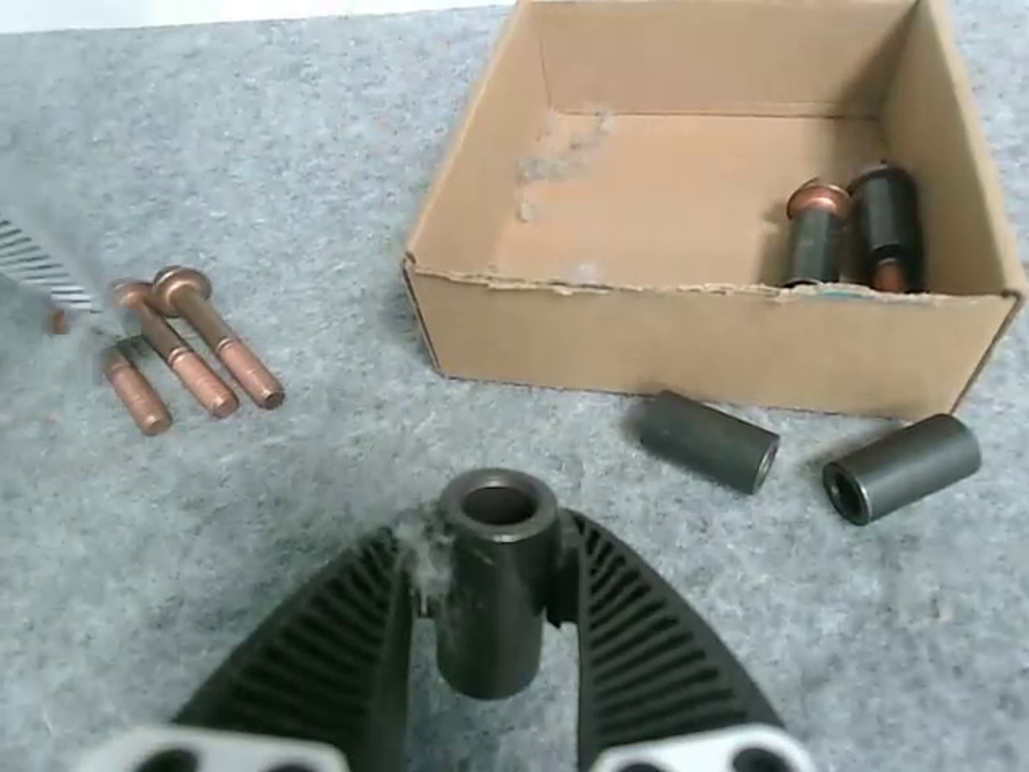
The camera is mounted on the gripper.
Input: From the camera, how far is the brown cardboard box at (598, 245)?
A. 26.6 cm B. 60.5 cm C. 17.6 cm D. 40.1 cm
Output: A. 26.6 cm
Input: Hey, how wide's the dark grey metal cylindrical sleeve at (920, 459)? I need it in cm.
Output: 1.7 cm.
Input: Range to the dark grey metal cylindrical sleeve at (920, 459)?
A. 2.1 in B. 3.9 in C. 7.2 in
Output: C. 7.2 in
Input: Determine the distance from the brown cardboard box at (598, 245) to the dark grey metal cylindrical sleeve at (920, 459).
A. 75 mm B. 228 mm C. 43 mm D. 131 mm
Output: D. 131 mm
